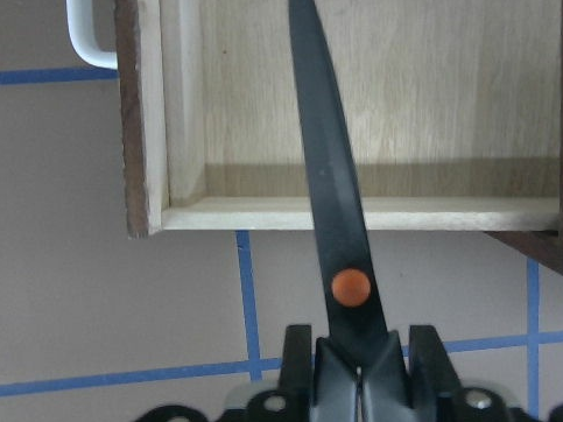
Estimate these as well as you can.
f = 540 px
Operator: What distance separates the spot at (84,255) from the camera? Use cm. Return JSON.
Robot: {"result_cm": 43.1}
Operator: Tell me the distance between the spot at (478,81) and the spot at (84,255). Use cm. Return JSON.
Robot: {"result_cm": 31.5}
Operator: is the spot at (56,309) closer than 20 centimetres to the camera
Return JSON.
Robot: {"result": false}
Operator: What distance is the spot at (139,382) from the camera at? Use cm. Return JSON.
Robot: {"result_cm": 44.5}
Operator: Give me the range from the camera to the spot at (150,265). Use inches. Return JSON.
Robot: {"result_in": 17.0}
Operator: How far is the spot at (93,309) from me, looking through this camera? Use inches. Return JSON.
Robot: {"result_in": 17.2}
